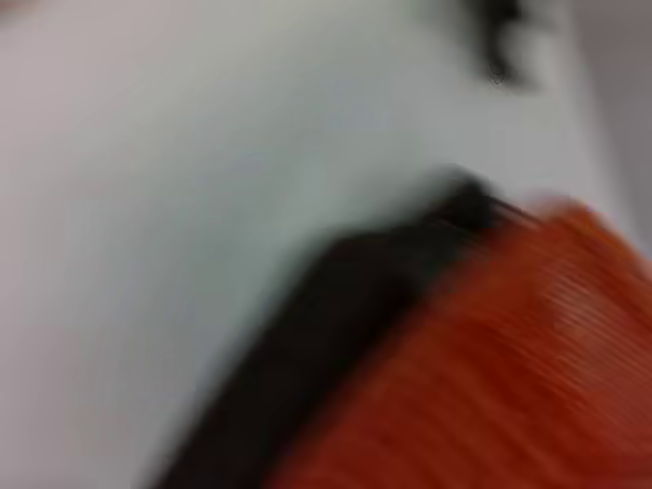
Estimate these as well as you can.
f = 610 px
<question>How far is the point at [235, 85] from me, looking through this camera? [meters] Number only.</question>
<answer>0.34</answer>
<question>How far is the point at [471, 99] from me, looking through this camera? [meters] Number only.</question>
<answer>0.50</answer>
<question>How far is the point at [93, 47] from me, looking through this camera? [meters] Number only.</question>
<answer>0.29</answer>
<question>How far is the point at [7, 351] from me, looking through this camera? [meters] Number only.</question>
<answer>0.26</answer>
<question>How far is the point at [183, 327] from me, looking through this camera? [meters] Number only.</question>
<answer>0.31</answer>
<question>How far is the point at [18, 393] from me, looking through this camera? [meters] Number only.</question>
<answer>0.26</answer>
